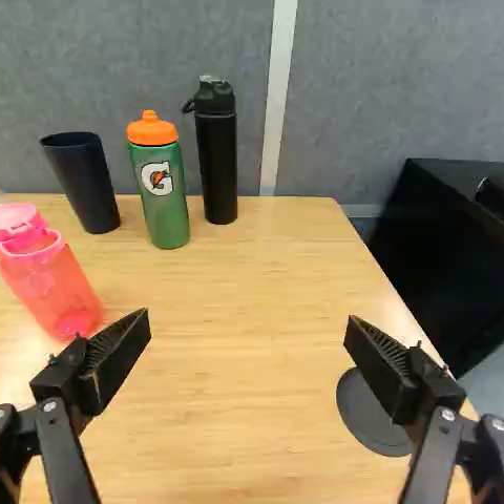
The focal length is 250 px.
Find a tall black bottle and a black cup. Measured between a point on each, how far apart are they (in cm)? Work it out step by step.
Tall black bottle: at (216, 156), depth ≈ 44.9 cm
Black cup: at (82, 179), depth ≈ 42.2 cm
Gap across the image ≈ 22.9 cm
Depth gap = 44.9 − 42.2 = 2.7 cm
Total distance = √(gap across the image² + depth gap²) = √(22.9² + 2.7²) = 23.1 cm
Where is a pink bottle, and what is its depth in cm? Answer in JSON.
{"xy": [58, 289], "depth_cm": 26.2}
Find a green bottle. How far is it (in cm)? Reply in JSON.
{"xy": [167, 214], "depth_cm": 42.4}
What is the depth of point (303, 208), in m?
0.61
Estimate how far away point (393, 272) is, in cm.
68.9
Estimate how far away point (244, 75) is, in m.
0.50
